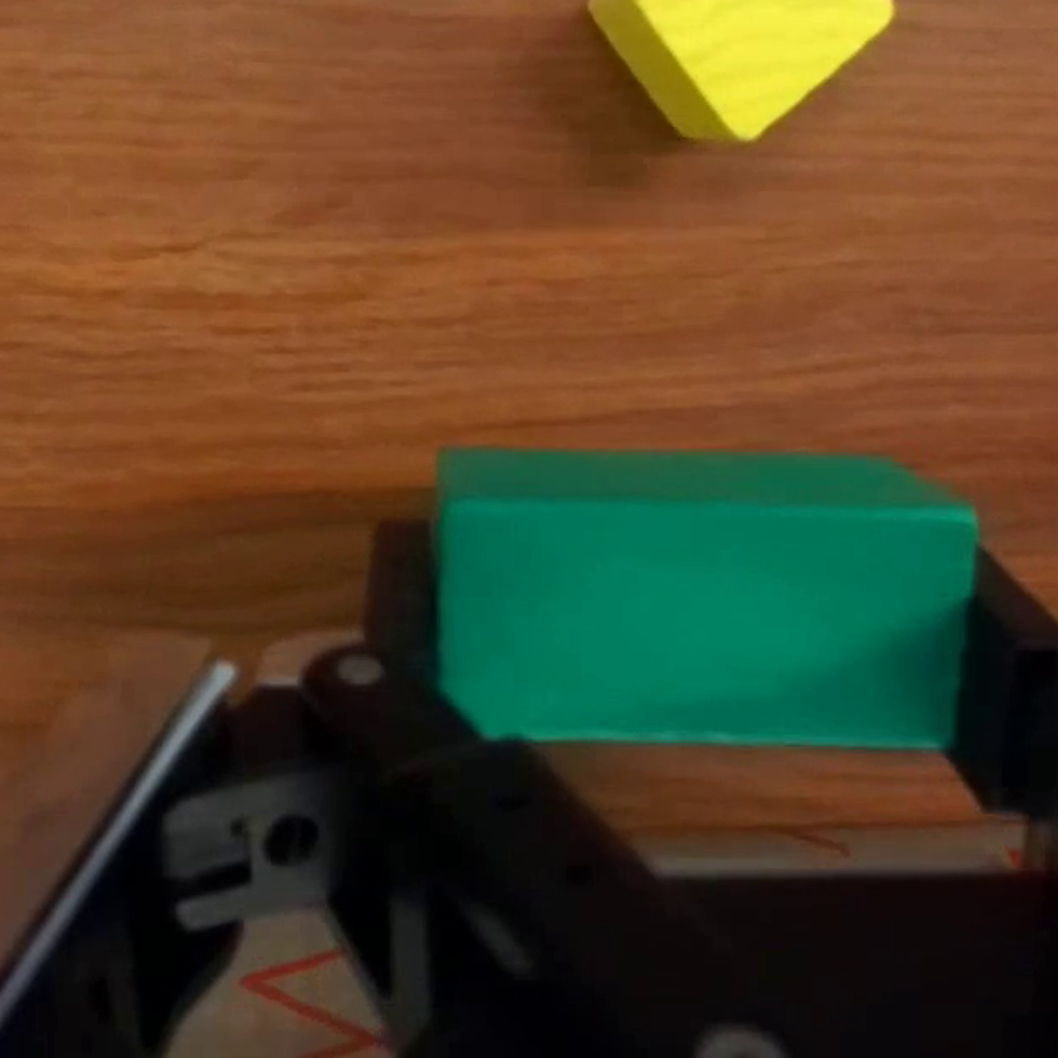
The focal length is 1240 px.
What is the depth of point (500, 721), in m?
0.14
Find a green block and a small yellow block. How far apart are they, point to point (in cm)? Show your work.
Green block: pixel (689, 595), depth ≈ 14.2 cm
Small yellow block: pixel (742, 5), depth ≈ 17.0 cm
Offset across the image ≈ 7.9 cm
Depth offset = 17.0 - 14.2 = 2.8 cm
Total distance = √(offset across the image² + depth offset²) = √(7.9² + 2.8²) = 8.4 cm
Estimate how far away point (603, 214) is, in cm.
20.8
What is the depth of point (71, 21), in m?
0.19
